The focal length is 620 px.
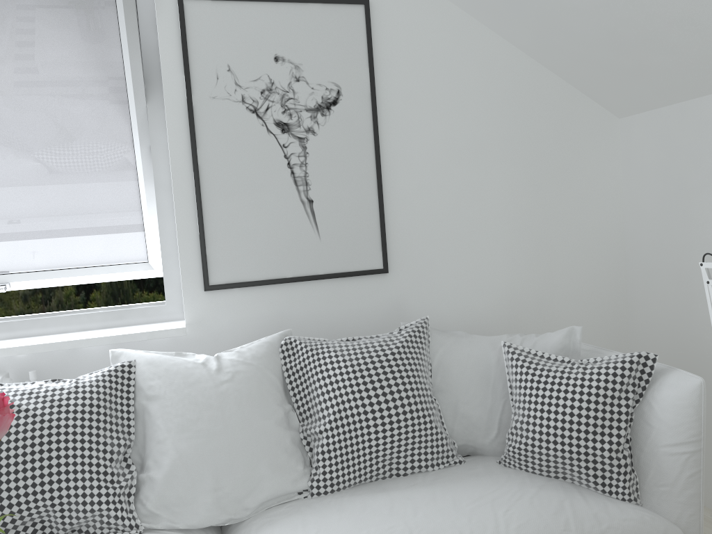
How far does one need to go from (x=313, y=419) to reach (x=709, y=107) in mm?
1844

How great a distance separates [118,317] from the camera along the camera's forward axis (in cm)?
233

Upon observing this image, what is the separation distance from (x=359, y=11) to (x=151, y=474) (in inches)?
71.1

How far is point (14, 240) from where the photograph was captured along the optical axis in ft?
8.19

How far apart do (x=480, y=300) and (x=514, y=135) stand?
2.35 feet

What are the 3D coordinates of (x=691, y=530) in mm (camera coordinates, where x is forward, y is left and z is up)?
(1658, -902, -709)

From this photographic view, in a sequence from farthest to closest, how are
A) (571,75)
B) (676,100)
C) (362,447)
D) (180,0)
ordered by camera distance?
(571,75)
(676,100)
(180,0)
(362,447)

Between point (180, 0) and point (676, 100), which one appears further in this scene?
point (676, 100)

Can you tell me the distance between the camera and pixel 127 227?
2605 mm

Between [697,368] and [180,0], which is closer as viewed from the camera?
[180,0]

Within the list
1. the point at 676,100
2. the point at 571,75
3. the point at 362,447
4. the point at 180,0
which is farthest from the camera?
the point at 571,75

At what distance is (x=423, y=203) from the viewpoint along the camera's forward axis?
2515 millimetres

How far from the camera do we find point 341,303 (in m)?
2.44

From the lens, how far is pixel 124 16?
2146 mm

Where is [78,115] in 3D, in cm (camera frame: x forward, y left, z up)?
(231, 104, 57)

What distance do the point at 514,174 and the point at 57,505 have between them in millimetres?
2045

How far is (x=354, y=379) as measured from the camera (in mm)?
1915

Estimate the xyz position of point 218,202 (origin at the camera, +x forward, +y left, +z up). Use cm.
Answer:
(228, 51, 24)

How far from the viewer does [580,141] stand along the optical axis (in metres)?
2.71

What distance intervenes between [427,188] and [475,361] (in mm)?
785

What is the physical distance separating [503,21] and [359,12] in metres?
0.58

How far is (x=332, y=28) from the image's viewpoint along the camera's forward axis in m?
2.37

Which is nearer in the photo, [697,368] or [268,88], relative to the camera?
[268,88]
